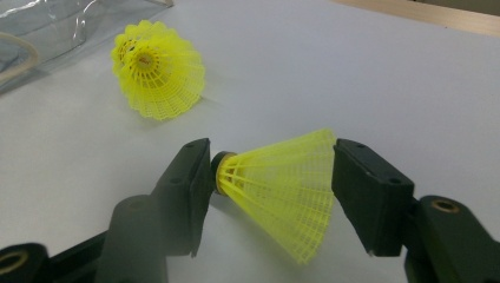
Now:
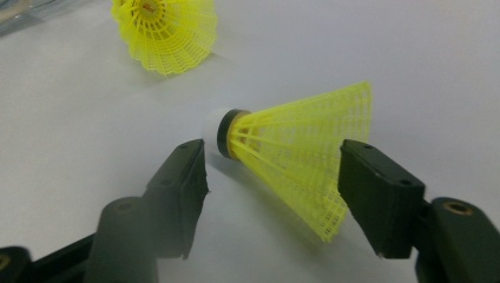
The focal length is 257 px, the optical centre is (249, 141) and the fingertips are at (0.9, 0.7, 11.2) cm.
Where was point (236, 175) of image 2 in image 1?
[225, 209]
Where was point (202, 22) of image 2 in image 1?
[191, 72]
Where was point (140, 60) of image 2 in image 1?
[139, 109]
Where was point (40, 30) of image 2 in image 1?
[47, 82]
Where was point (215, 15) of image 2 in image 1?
[202, 67]
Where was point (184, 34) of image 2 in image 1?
[176, 82]
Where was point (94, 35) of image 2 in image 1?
[96, 85]
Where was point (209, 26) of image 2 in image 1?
[198, 75]
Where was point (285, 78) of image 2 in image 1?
[268, 118]
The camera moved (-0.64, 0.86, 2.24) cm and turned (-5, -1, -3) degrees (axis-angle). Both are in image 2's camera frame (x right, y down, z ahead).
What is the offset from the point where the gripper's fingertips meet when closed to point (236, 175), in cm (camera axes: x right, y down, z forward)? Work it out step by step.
Match in image 1: (225, 209)
Lens distortion: small
Without the rotation = (225, 209) rotated by (5, 1, 3) degrees = (227, 184)
Disparity in x = 227 - 236 = -9 px, too small to triangulate
Estimated depth ≈ 13.8 cm
Right of the camera = (x - centre x) · depth / focal length = (236 - 249) · 13.8 / 257 = -0.7 cm
Down from the camera = (y - centre y) · depth / focal length = (175 - 141) · 13.8 / 257 = 1.8 cm
From the fingertips = (right, down, depth) - fingertips = (-0.7, 1.8, 13.8) - (0.9, 0.7, 11.2) = (-1.6, 1.1, 2.6) cm
Between the fingers? no
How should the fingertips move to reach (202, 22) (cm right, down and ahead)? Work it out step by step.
Match in image 1: (191, 72)
Lens distortion: small
Without the rotation = (191, 72) rotated by (5, 1, 3) degrees = (198, 45)
Disparity in y = 45 - 22 = 23 px
Pixels from centre = 45 - 141 = -96 px
Depth = (focal length · move down - pixels from centre · move ahead) / disparity = (257 · 0.86 - (-96) · 2.24) / 23 = (221.02 - (-215.04)) / 23 = 436.06 / 23 = 19.0 cm
Right of the camera = (x - centre x) · depth / focal length = (202 - 249) · 19.0 / 257 = -3.5 cm
Down from the camera = (y - centre y) · depth / focal length = (22 - 141) · 19.0 / 257 = -8.8 cm
From the fingertips = (right, down, depth) - fingertips = (-3.5, -8.8, 19.0) - (0.9, 0.7, 11.2) = (-4.4, -9.5, 7.8) cm
Between the fingers? no
